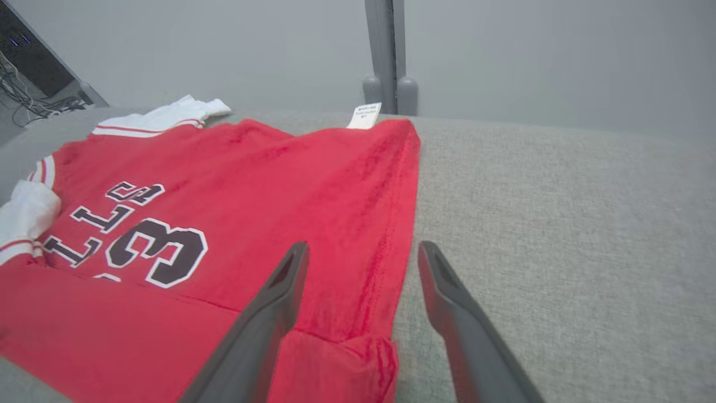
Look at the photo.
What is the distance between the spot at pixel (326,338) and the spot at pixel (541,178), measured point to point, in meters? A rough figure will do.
0.18
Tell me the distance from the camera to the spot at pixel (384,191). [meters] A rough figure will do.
0.19
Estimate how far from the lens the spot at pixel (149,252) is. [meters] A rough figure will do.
0.19
